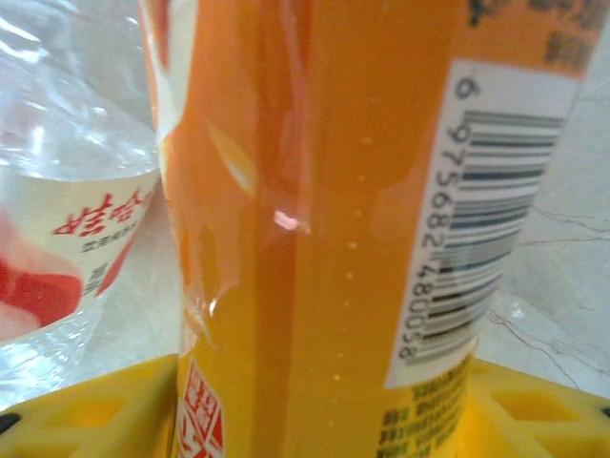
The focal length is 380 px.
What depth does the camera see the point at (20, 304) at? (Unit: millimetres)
84 millimetres.

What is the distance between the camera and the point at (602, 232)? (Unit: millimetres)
95 millimetres.

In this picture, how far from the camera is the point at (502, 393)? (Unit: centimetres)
6.9 centimetres.

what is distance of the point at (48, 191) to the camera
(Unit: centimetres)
7.2 centimetres.

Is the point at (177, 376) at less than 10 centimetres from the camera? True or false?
True.

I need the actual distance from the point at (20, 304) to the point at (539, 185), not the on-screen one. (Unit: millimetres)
128 millimetres.

